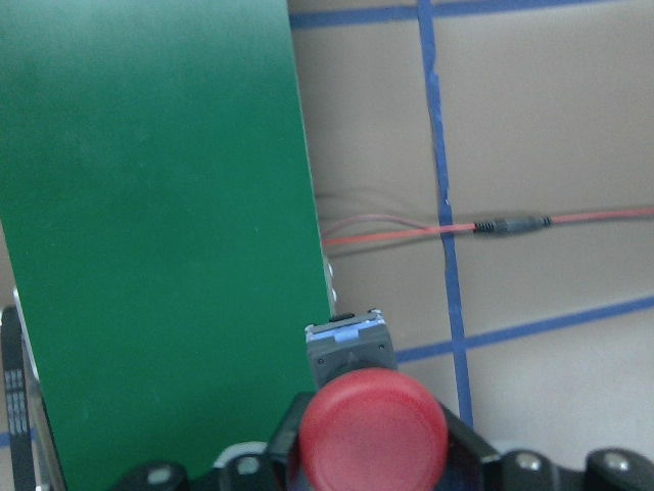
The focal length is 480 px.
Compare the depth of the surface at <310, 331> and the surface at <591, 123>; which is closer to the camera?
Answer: the surface at <310, 331>
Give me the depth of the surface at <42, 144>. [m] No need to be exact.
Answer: 0.22 m
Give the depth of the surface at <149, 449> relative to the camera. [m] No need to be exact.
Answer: 0.25 m
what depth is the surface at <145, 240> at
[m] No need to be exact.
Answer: 0.23 m
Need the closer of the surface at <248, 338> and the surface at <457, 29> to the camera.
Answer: the surface at <248, 338>
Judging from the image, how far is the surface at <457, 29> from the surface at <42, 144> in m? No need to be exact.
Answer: 0.26 m
